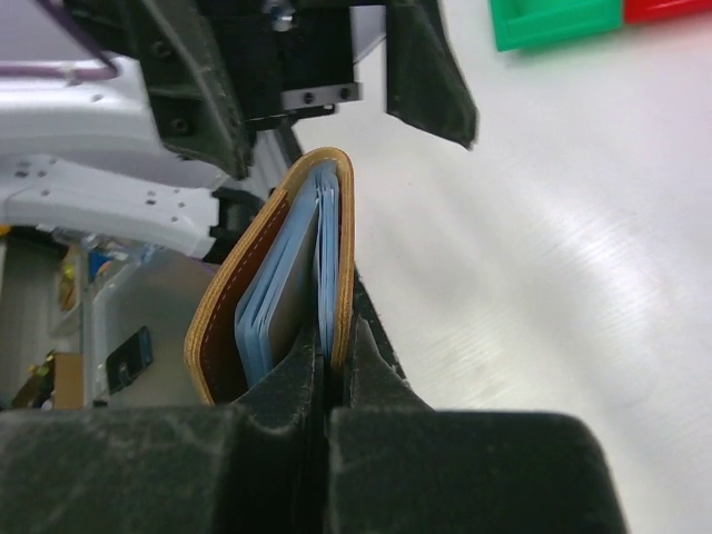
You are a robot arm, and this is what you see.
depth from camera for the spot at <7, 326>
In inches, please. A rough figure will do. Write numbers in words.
eighty-one inches

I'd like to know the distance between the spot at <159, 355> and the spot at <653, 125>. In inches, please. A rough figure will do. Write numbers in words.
twenty-nine inches

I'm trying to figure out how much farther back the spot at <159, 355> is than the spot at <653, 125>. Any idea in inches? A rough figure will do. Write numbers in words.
thirteen inches

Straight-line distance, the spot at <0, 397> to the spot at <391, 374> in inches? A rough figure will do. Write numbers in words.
ninety-seven inches

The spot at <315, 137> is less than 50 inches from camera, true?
yes

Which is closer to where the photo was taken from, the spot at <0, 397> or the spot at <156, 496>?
the spot at <156, 496>

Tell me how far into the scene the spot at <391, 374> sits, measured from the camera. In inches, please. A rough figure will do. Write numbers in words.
four inches

